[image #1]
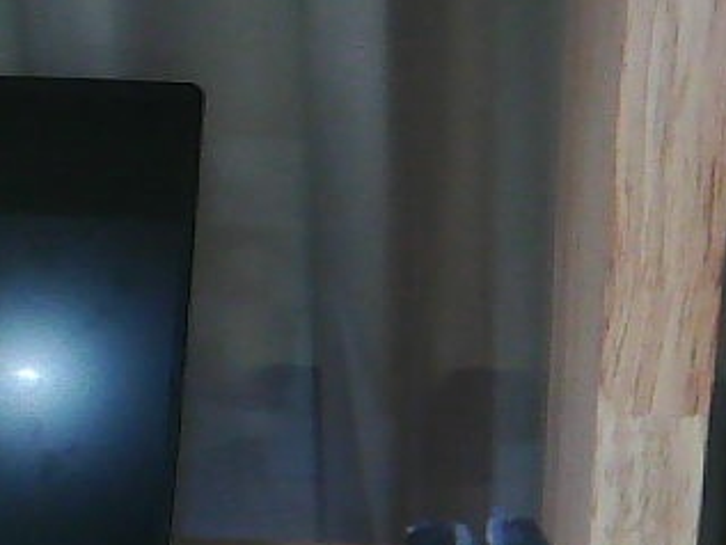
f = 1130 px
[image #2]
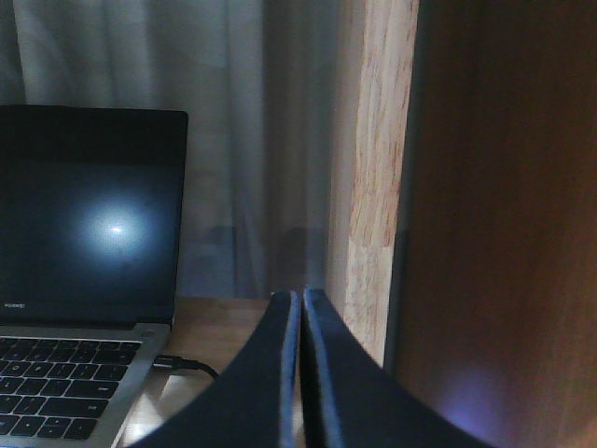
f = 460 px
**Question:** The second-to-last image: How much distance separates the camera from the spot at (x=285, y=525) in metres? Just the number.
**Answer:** 0.655

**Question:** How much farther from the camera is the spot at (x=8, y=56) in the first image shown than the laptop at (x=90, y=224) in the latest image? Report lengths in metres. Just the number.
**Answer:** 0.133

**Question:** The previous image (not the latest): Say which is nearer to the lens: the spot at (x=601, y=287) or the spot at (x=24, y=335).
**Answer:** spot at (x=601, y=287)

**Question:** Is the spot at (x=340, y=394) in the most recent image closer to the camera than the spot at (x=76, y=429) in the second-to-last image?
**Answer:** yes

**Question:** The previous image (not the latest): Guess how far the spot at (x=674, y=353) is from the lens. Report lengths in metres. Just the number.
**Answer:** 0.237

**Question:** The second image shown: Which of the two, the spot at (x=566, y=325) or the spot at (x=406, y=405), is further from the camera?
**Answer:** spot at (x=566, y=325)

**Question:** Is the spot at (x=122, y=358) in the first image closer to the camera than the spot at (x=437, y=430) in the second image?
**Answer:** no

